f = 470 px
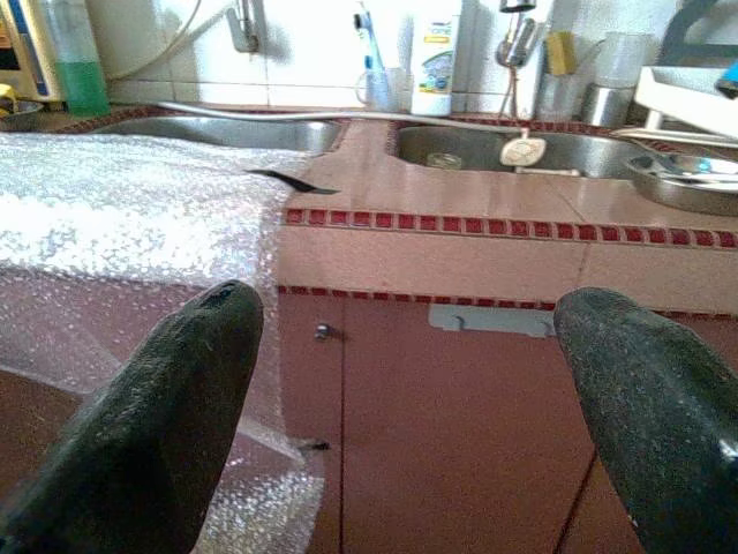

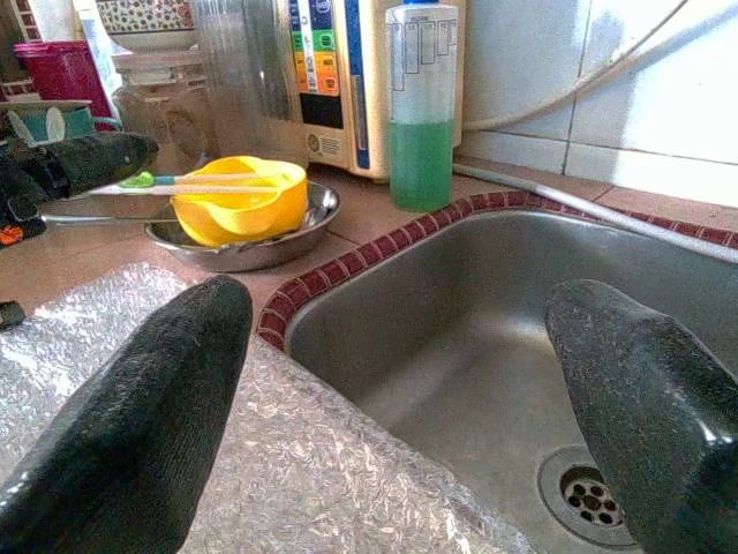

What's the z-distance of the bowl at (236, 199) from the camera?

36.8 cm

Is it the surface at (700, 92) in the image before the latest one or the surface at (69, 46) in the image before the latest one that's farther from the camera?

The surface at (69, 46) in the image before the latest one

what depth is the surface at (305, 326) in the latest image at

33.6 cm

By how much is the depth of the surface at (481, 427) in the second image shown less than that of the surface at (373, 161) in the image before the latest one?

15.1 cm

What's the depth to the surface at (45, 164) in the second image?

24.8 cm

